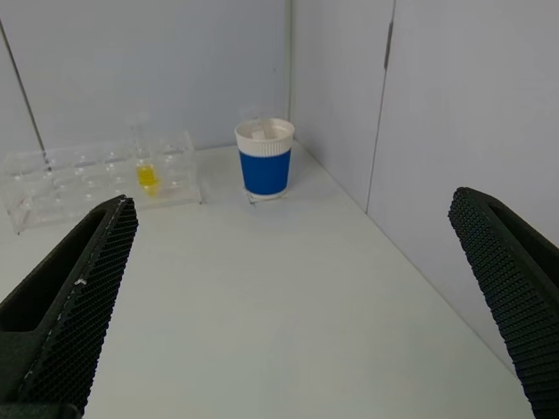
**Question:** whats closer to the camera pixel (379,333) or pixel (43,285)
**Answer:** pixel (43,285)

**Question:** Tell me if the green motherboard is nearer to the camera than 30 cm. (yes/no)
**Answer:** no green motherboard visible

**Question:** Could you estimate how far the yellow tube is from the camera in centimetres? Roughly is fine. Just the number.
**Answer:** 53

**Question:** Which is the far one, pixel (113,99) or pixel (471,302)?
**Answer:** pixel (113,99)

